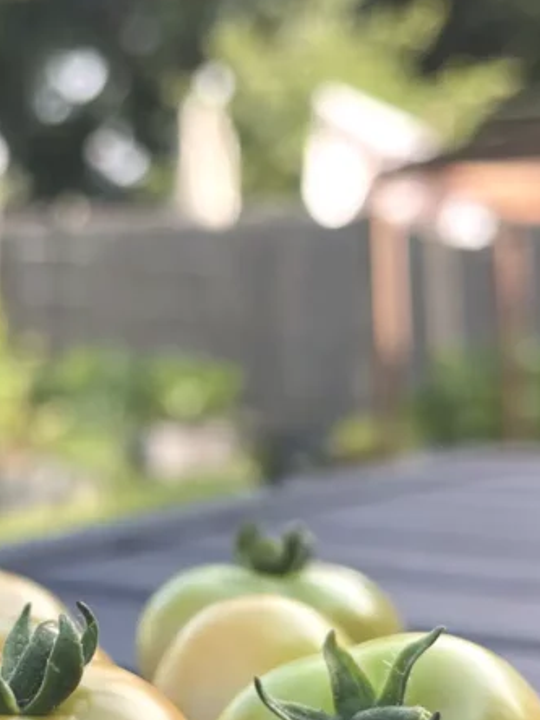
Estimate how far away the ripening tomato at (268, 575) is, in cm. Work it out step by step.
Opposite edges: (135, 655), (396, 611)
Physical size ≈ 5.0 cm
Size in the image = √((396 − 135)² + (655 − 611)²) = 265 px
Focal length ≈ 1200 px
Depth = focal length × physical size ÷ size in the image = 1200 × 5.0 ÷ 265 = 22.6 cm
